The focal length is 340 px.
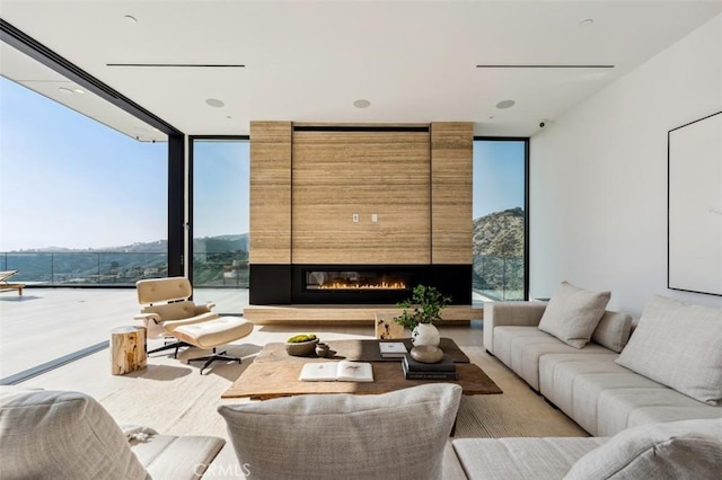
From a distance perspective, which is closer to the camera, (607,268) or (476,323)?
(607,268)

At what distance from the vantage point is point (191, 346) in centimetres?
383

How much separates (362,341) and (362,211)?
7.38 feet

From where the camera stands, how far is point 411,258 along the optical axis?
4.77 meters

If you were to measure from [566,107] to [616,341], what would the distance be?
297 cm

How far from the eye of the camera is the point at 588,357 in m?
2.39

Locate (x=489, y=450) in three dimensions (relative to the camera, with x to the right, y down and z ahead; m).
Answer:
(0.52, 0.86, 1.37)

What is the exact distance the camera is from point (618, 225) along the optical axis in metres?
3.39

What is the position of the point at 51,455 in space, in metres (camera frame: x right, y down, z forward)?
(-0.60, 0.42, 0.65)

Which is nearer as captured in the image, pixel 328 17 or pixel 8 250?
pixel 328 17

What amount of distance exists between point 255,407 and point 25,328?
5.54 meters

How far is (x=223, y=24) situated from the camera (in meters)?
2.58

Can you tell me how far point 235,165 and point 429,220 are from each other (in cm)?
307

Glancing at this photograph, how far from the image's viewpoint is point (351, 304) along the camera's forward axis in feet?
15.8

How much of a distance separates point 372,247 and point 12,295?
7.28m

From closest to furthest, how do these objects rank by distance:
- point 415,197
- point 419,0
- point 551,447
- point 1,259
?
point 551,447, point 419,0, point 415,197, point 1,259

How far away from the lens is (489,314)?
11.5 ft

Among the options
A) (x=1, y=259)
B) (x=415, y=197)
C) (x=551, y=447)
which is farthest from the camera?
(x=1, y=259)

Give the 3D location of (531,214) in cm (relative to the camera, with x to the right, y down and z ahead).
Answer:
(263, -39, 518)

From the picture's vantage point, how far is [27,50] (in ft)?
9.06

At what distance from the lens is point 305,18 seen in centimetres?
252

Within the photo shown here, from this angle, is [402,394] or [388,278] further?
[388,278]

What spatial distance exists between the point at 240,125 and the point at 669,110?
15.7ft
